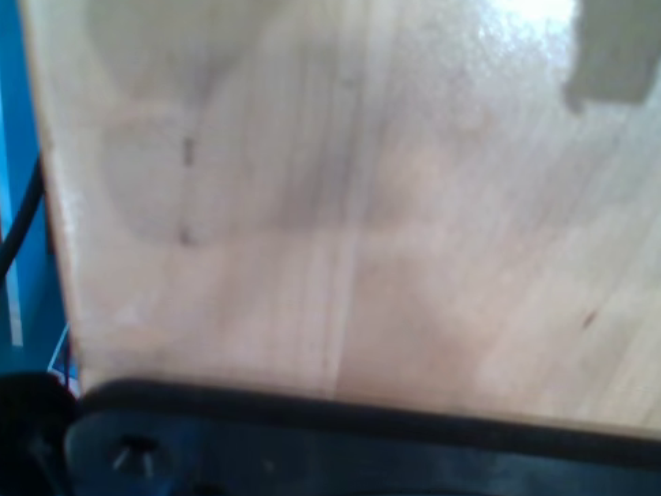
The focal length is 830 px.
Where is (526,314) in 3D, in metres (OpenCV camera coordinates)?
(0.028, 0.010, 0.121)

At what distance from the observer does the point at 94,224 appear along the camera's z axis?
0.114 meters

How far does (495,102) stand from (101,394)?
0.077 meters

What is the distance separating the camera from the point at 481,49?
9.6 centimetres

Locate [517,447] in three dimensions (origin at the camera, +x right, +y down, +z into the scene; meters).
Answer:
(0.030, 0.032, 0.133)

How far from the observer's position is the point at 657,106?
100mm

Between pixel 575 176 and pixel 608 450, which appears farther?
pixel 608 450

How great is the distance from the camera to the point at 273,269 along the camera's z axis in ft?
0.386

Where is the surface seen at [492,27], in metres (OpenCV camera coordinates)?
(0.018, -0.024, 0.095)

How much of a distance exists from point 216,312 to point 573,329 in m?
0.053

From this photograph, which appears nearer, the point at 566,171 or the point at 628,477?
the point at 566,171

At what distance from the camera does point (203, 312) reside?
12.3 cm

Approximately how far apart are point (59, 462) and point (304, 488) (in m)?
0.043

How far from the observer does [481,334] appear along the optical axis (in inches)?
4.90

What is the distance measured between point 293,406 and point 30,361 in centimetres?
103.0

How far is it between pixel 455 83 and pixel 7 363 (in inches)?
42.39

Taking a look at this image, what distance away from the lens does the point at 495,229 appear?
0.112 meters

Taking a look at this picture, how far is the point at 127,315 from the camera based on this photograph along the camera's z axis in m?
0.124

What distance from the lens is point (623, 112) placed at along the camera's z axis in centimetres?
10.1

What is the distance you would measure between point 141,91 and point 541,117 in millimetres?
48
